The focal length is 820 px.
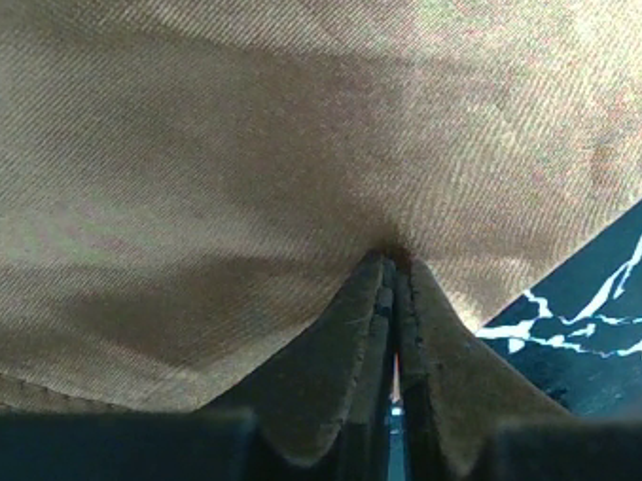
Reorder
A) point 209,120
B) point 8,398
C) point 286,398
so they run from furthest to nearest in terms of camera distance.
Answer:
point 8,398, point 209,120, point 286,398

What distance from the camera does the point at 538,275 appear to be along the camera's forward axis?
164 millimetres

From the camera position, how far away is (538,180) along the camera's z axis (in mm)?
141

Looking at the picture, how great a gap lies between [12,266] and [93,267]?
1.1 centimetres

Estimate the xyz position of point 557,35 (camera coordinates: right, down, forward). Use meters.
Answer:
(0.036, -0.031, 0.118)

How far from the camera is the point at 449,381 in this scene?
0.086m

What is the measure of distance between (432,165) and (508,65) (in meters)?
0.021

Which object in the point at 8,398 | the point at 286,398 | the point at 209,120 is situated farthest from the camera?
the point at 8,398

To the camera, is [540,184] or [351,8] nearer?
[351,8]

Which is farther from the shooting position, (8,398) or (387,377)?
(8,398)

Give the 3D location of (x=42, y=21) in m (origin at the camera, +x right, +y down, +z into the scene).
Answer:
(-0.031, -0.024, 0.092)

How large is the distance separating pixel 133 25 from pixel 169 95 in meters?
0.012

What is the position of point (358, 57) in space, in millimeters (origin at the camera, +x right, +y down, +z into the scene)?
(5, -25, 110)

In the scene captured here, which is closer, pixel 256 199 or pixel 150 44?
pixel 150 44

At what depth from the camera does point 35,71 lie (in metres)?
0.097

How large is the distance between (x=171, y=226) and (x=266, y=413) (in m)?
0.051

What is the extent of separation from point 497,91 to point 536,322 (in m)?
0.085

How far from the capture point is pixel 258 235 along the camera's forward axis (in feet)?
0.428

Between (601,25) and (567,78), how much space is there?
10 mm

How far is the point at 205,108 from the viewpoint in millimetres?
109

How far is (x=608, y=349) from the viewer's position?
22.0 centimetres

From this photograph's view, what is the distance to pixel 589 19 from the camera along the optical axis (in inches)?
4.63

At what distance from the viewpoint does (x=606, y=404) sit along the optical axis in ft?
0.831
